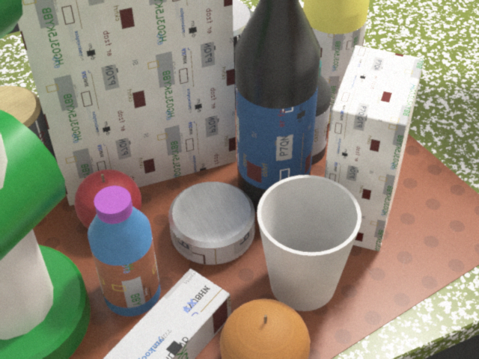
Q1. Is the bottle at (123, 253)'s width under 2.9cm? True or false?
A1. False

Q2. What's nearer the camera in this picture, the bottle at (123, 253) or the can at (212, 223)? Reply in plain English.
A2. From the camera's viewpoint, the closer of the bottle at (123, 253) and the can at (212, 223) is the bottle.

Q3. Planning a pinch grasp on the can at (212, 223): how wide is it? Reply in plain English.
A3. To grasp the can at (212, 223), the gripper must open about 8.2cm.

